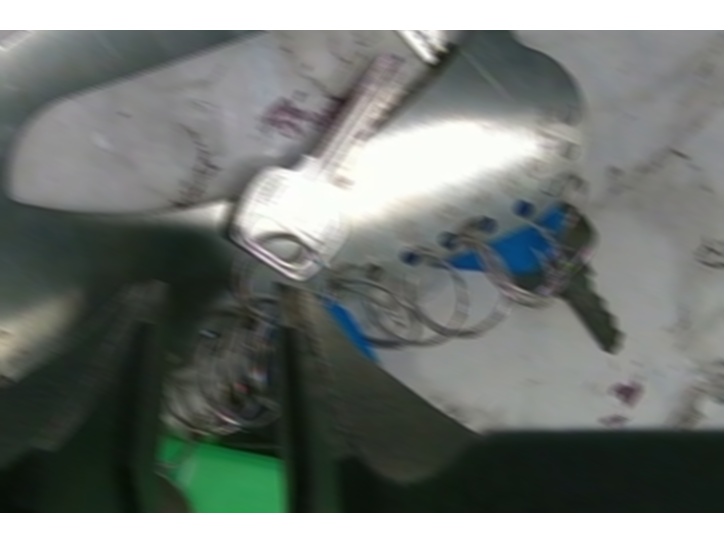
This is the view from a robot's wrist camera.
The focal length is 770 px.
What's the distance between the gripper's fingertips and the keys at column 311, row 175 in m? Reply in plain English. Distance from the claw tips to the keys at column 311, row 175 is estimated at 0.037 meters.
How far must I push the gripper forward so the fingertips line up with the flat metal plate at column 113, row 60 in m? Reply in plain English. The flat metal plate at column 113, row 60 lies ahead of the gripper tips, along the gripper axis, by 0.039 meters.
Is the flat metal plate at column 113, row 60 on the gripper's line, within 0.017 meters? No
